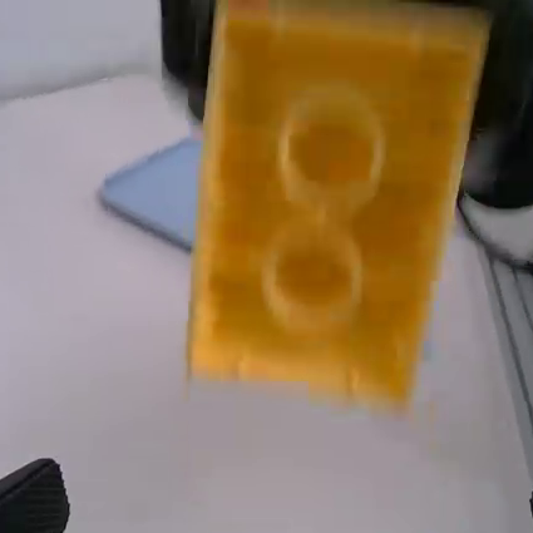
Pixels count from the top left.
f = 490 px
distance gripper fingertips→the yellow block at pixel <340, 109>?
~69mm
